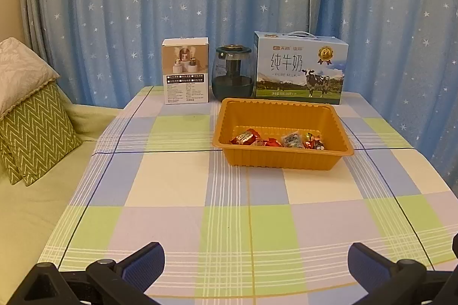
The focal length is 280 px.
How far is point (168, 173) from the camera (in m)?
0.542
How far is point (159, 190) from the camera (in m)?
0.501
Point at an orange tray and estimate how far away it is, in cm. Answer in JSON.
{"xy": [273, 119], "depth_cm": 68.3}
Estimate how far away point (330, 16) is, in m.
0.906
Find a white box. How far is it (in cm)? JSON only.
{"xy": [185, 58], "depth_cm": 72.7}
